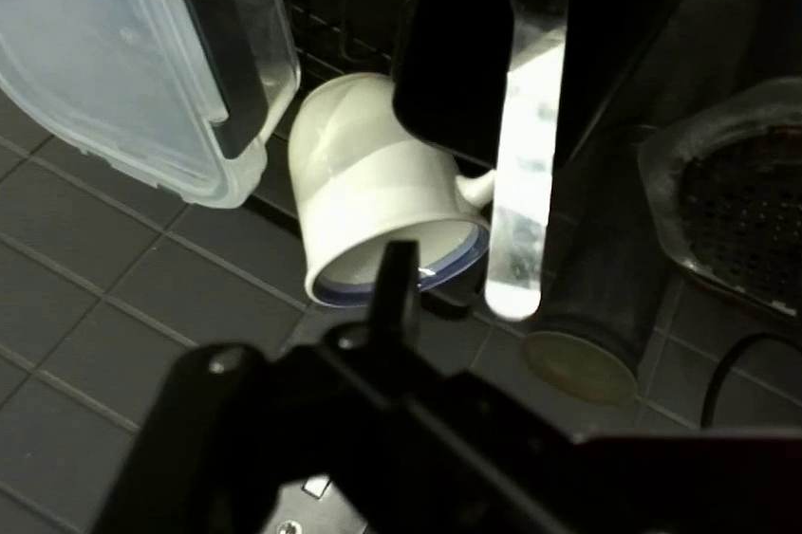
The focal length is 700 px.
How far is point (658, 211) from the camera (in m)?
0.246
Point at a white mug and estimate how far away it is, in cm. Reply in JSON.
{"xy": [379, 174], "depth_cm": 30.9}
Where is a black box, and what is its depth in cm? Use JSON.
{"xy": [463, 61], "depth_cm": 18.9}
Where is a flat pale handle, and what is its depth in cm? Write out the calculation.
Location: (531, 164)
Edges: (500, 130), (555, 135)
Apparent span = √((555 − 500)² + (135 − 130)²) = 55 px
Actual span ≈ 1.6 cm
Distance from the camera = focal length × actual span ÷ apparent span = 700 × 1.6 ÷ 55 = 20.4 cm
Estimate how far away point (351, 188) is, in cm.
30.8
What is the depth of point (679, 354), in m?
0.428
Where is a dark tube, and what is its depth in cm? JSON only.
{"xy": [606, 269], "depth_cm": 33.6}
